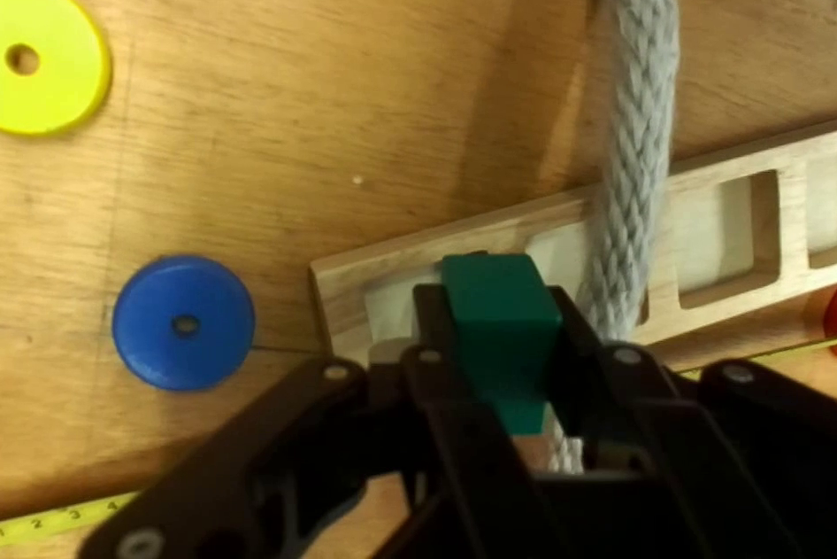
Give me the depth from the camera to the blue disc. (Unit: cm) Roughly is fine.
That's 17cm.
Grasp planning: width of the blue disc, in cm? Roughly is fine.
Just about 4cm.
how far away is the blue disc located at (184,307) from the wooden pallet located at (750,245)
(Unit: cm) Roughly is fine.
Around 18cm.
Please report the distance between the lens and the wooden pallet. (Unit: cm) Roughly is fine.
22cm, roughly.
